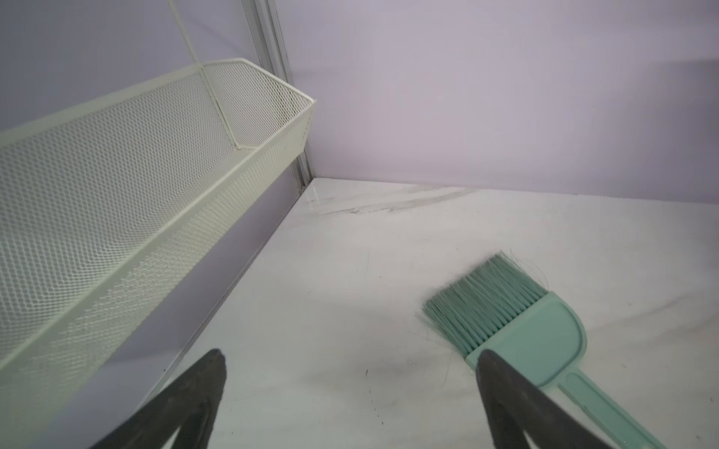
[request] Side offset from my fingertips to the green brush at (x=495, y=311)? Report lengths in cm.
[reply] 14.6 cm to the right
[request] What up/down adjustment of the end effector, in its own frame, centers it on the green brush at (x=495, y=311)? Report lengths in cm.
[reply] 10.6 cm down
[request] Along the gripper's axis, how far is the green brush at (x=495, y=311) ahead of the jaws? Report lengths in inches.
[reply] 5.1 in
